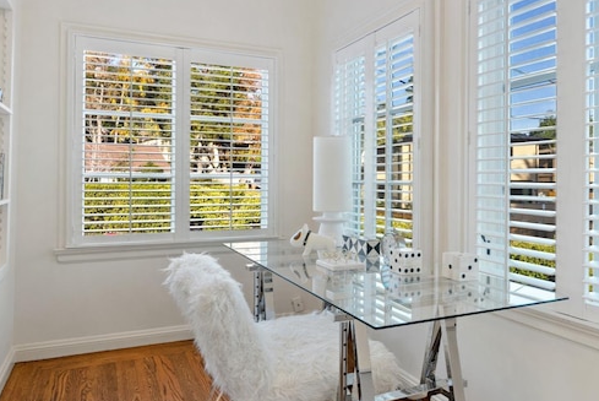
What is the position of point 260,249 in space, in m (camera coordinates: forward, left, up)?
(2.47, 0.22, -0.27)

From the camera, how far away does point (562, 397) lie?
1.71 metres

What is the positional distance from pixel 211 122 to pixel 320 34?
44.4 inches

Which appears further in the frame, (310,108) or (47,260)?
(310,108)

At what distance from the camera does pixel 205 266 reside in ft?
5.62

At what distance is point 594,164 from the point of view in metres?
1.58

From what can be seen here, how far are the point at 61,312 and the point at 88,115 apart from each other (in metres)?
1.35

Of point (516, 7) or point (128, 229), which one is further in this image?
point (128, 229)

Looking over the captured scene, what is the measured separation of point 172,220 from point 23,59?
4.74ft

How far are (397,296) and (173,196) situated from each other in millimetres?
2135

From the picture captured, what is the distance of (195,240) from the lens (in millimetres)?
3310

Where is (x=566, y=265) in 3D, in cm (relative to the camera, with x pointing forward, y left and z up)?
(168, -99, -24)

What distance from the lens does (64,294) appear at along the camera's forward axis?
298 centimetres

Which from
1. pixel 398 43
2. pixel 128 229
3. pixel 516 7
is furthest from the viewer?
pixel 128 229

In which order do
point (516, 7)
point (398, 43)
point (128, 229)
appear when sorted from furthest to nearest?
point (128, 229), point (398, 43), point (516, 7)

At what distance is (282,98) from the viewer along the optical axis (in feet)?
11.6

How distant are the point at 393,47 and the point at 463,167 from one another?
887 millimetres

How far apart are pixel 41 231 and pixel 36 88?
0.94 meters

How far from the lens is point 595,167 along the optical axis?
1578mm

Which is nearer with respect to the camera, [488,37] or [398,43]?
[488,37]

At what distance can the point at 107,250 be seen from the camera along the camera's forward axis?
3.07 meters

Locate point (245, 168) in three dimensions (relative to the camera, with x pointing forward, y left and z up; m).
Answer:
(3.47, 0.43, 0.25)

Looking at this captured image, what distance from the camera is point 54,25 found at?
287cm
